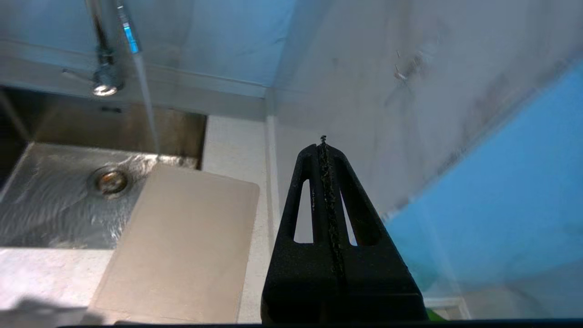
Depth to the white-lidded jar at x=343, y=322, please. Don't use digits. Can't see any white-lidded jar.
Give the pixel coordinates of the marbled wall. x=387, y=91
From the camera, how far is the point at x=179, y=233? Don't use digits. Fifty-eight centimetres.
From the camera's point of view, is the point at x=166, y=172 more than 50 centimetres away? Yes.
